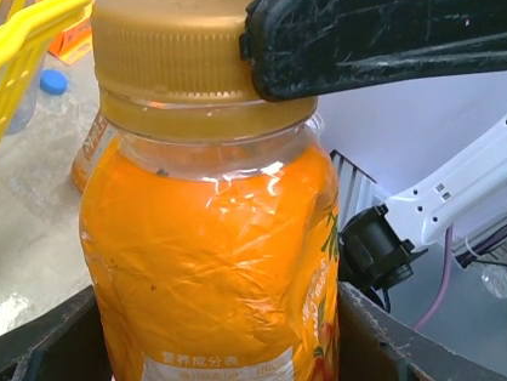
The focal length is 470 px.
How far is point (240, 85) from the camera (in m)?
0.07
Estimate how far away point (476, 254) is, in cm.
83.7
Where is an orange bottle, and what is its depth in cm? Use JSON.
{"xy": [208, 280], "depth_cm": 8.2}
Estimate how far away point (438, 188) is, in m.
0.48
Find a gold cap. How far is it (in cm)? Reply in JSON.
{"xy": [172, 37], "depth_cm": 6.7}
